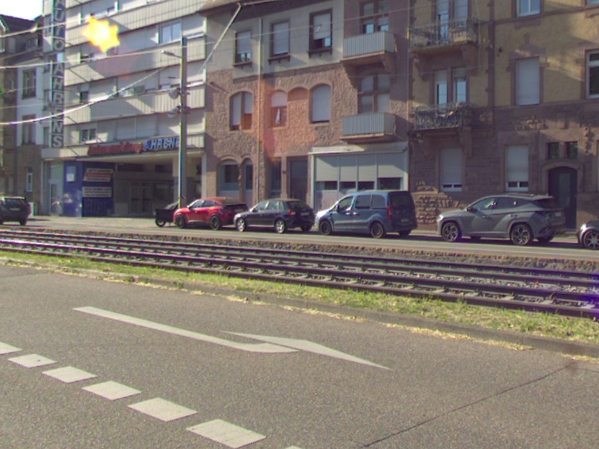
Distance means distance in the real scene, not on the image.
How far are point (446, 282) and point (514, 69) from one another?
1839 centimetres

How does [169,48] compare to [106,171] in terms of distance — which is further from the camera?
[106,171]

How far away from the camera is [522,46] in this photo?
27567mm

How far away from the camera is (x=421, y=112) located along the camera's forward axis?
3006 centimetres

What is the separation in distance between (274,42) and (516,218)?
1952 cm

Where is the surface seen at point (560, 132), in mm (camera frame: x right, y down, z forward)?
(9958, -3407, 26615)

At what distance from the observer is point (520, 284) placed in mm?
12314

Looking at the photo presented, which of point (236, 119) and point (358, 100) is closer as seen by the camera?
point (358, 100)

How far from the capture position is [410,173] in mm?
31610

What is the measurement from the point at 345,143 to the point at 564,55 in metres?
10.8

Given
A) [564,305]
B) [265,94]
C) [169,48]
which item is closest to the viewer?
[564,305]

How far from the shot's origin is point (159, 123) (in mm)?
45168

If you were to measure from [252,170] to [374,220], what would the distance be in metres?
13.4

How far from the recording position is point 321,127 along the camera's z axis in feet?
116

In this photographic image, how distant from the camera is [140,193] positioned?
55.3 meters

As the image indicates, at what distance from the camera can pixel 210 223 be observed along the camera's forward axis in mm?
34349

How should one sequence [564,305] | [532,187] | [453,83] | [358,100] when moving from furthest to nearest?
[358,100] > [453,83] > [532,187] > [564,305]

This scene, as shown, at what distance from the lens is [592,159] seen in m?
25.7

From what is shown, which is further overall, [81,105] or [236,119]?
[81,105]

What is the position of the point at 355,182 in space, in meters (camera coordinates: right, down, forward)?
(2.67, -1.93, 33.81)

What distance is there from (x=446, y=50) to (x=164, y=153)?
21.1 metres

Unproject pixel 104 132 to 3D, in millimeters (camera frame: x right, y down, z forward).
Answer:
(-13110, -6119, 49662)

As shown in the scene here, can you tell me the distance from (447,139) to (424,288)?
747 inches
